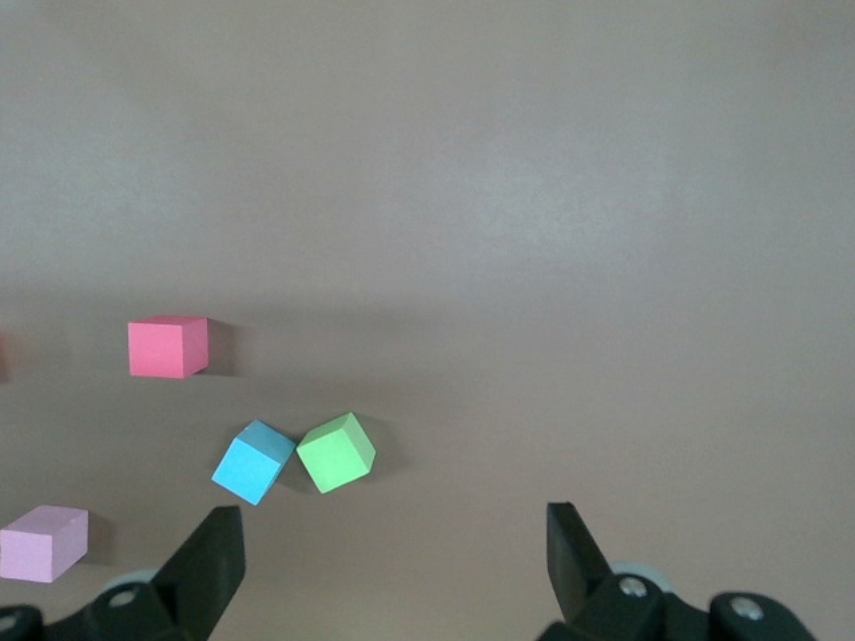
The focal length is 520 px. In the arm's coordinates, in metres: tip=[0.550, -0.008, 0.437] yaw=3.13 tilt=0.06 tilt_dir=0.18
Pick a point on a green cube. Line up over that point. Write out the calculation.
Green cube: pixel (337, 453)
Spot straight below the gripper: (440, 325)
Error right in the image ≈ -0.111 m
Error up in the image ≈ -0.131 m
Image right, in the arm's axes = (cos(yaw), sin(yaw)) = (cos(3.13), sin(3.13)) = (-1.000, 0.012)
Image up, in the arm's axes = (-sin(yaw), cos(yaw)) = (-0.012, -1.000)
Move = error right · image right + error up · image up = -0.111 · (-1.000, 0.012) + (-0.131) · (-0.012, -1.000) = (0.113, 0.130) m
Target = tip + move = (0.550, -0.008) + (0.113, 0.130) = (0.663, 0.122) m
Distance to move = √(0.113² + 0.130²) = 0.172 m
Lined up already (within 0.02 m)? 0.172 ≥ 0.02, so no
